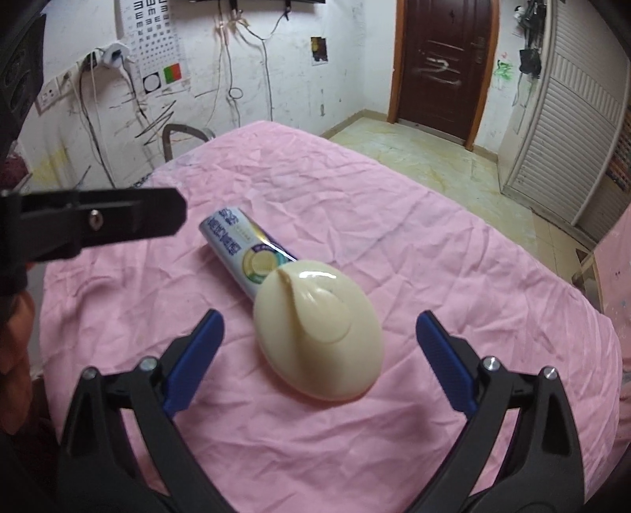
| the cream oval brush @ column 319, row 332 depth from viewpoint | 9.4 cm |
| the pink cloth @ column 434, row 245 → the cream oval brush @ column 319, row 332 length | 11.9 cm |
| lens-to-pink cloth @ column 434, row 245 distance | 16.8 cm |
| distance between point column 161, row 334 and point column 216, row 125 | 111.2 cm |
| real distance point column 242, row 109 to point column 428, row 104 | 179.4 cm |
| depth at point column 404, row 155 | 173.9 cm |
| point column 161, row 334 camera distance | 12.2 cm |
